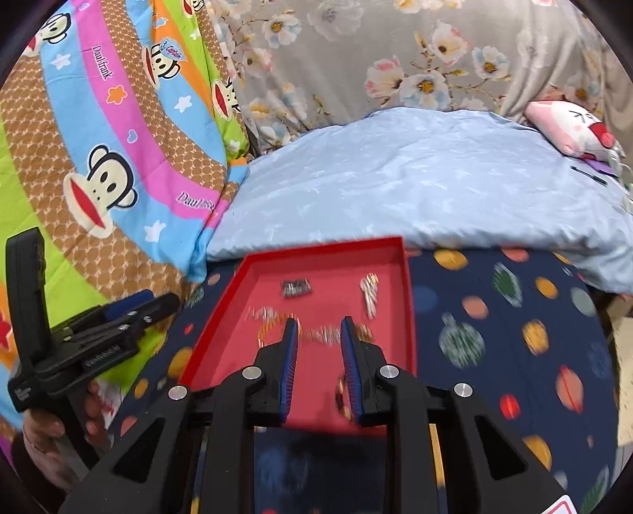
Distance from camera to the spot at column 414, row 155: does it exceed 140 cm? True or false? false
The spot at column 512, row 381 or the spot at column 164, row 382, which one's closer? The closer one is the spot at column 512, row 381.
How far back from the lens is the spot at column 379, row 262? The camera is 33.9 cm from the spot at column 379, row 262.
